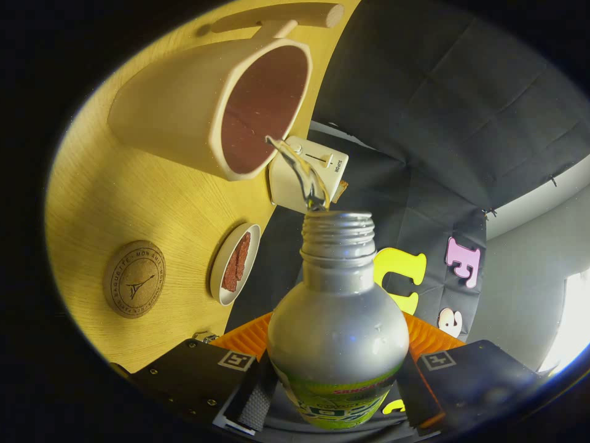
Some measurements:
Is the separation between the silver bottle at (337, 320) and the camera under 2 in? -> no
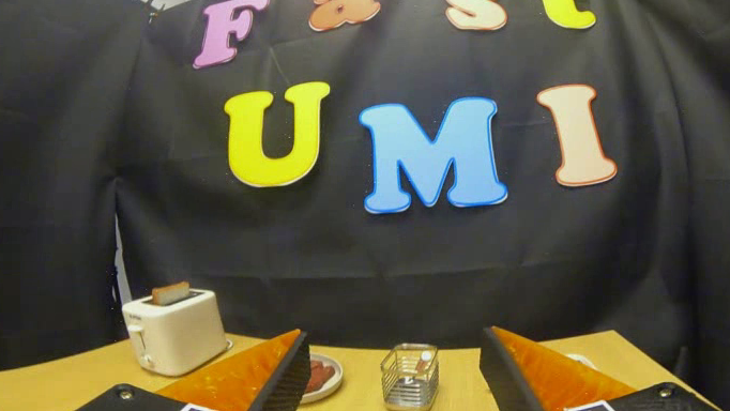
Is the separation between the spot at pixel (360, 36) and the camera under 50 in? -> yes
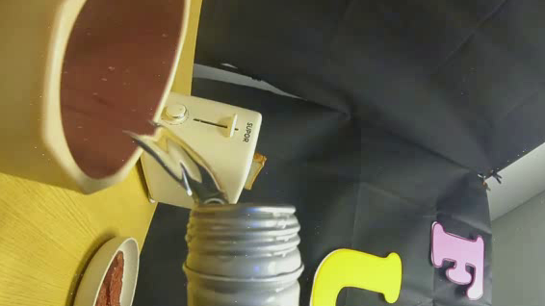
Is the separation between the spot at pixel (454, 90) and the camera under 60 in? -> yes
